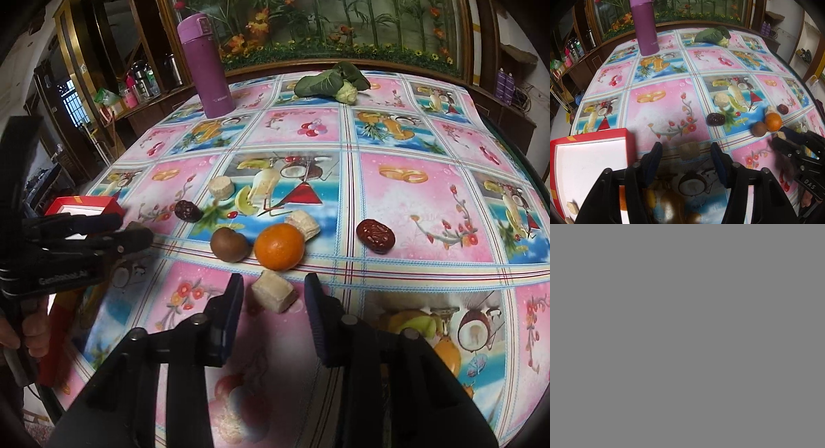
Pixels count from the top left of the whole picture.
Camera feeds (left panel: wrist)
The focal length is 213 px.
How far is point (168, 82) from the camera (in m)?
1.15
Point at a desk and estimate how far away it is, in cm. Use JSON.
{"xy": [395, 276], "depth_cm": 11.8}
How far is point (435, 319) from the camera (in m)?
0.09
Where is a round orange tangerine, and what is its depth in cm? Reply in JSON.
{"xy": [279, 246], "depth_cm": 12.2}
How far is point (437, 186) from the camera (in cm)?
15.7
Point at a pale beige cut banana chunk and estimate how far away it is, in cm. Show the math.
Position in the image: (274, 291)
Endpoints: (257, 279), (290, 306)
Apparent size = √((290 - 257)² + (306 - 279)²) = 43 px
Physical size ≈ 2.5 cm
Depth = focal length × physical size / apparent size = 213 × 2.5 / 43 = 12.4 cm
